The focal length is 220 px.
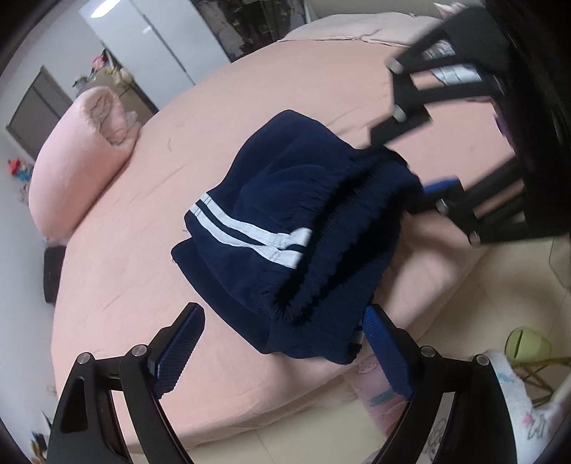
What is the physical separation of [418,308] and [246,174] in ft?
0.711

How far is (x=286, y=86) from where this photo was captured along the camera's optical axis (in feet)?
1.344

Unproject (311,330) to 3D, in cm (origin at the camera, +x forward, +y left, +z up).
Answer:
(13.9, -1.9, -5.7)

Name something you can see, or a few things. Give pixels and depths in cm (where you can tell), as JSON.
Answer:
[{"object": "rolled pink blanket", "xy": [82, 157]}, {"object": "navy track shorts", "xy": [286, 228]}, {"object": "pink bed sheet", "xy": [150, 200], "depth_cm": 38.0}]

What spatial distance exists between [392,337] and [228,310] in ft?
0.473

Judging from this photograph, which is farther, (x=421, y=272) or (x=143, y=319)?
(x=143, y=319)

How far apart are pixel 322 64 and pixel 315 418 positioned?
0.965 m

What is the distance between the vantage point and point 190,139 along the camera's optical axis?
1.482ft

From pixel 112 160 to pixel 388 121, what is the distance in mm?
885

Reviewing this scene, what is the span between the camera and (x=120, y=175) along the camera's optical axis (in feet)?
1.990

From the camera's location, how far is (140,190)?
0.432m

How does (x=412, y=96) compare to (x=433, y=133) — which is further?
(x=433, y=133)

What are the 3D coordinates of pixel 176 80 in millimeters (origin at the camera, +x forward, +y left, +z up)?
(1285, 881, 1364)

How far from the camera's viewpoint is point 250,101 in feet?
1.418

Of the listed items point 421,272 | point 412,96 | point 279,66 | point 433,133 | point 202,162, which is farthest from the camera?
point 279,66

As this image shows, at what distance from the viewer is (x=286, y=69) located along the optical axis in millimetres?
492

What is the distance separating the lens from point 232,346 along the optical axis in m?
0.183

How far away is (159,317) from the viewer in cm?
23.1
